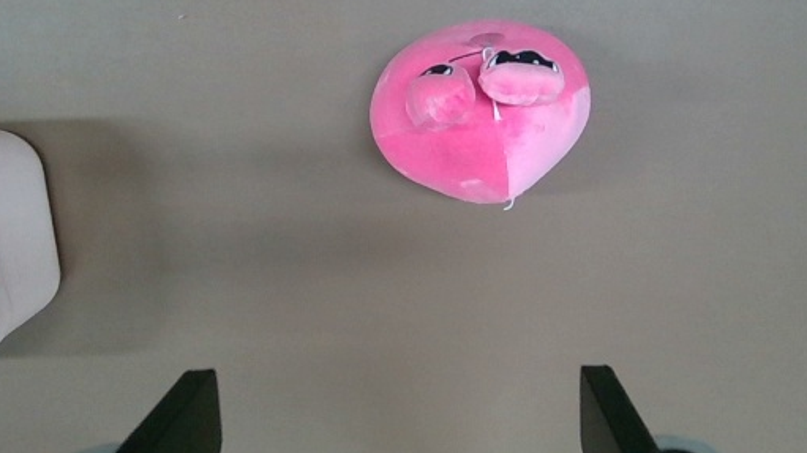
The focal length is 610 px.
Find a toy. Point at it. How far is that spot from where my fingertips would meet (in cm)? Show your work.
Where the fingertips would meet: pixel (401, 376), depth ≈ 16.4 cm
Toy: pixel (480, 112), depth ≈ 44.2 cm
Forward = object depth - fingertip depth = 44.2 - 16.4 = 27.8 cm
Right of the fingertips ≈ 3.9 cm
Down from the fingertips ≈ -8.9 cm
Distance = √(forward² + right² + down²) = √(27.8² + 3.9² + (-8.9)²) = 29.4 cm
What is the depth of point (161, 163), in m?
0.619
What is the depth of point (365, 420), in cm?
65.8
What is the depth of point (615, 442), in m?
0.119
